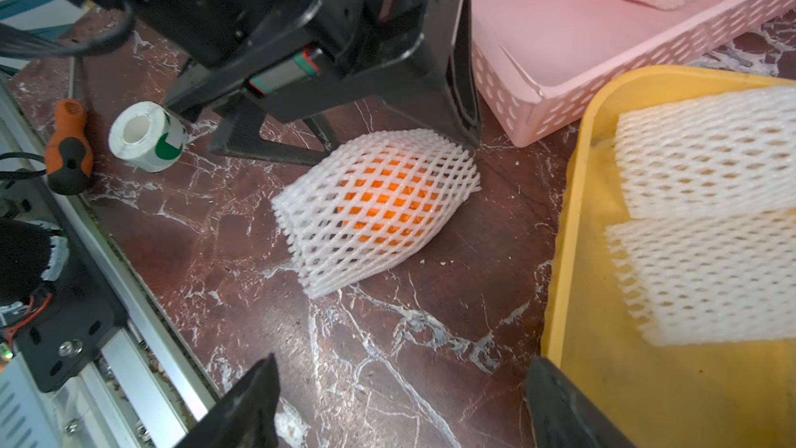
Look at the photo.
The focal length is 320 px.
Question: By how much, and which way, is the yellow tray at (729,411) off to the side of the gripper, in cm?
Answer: 18.9 cm right to line up with the yellow tray.

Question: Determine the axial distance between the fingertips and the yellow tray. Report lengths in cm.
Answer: Estimated 5.1 cm.

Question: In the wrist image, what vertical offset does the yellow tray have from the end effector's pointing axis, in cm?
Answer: The yellow tray is 10.0 cm down.

